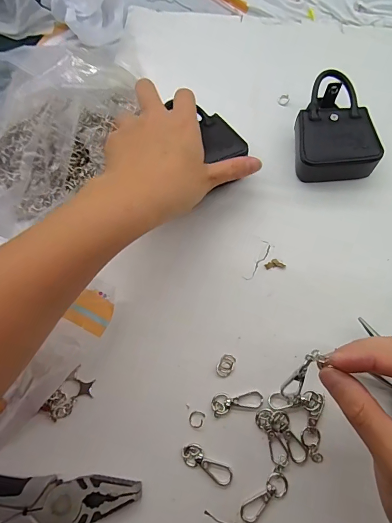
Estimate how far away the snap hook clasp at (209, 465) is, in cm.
26.4
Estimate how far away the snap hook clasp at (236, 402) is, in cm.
27.9
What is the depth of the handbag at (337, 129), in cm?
34.5
